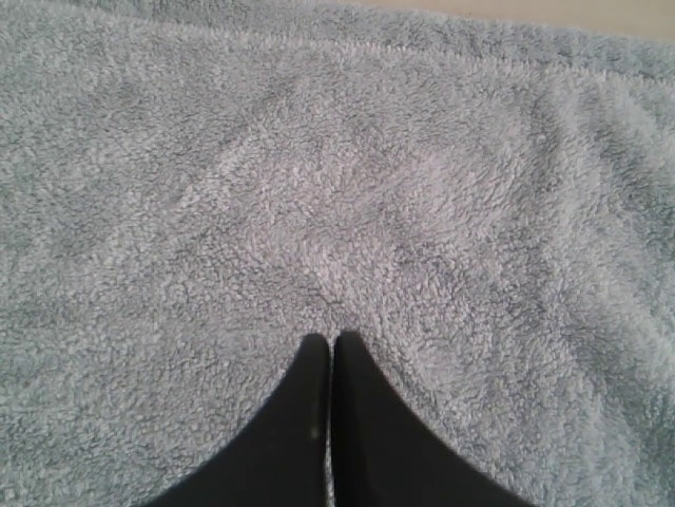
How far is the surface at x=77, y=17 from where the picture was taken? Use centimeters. Roughly 23.9 cm from the viewpoint.
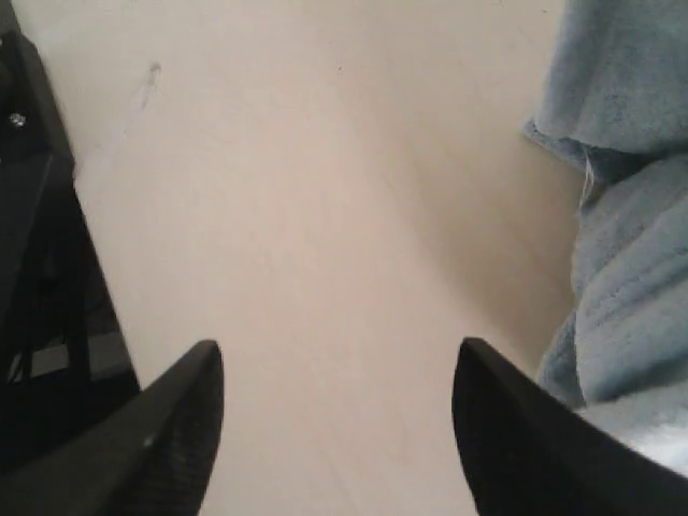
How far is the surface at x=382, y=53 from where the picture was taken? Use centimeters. Roughly 34.9 cm from the viewpoint.
